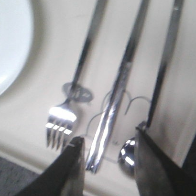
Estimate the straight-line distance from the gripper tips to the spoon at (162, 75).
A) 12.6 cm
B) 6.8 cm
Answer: A)
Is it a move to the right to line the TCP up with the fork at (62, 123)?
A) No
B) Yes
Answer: A)
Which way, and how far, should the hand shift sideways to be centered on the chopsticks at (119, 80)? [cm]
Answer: 0.9 cm to the right
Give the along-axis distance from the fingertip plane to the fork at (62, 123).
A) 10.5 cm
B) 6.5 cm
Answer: A)
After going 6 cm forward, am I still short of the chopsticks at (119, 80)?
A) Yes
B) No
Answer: A)
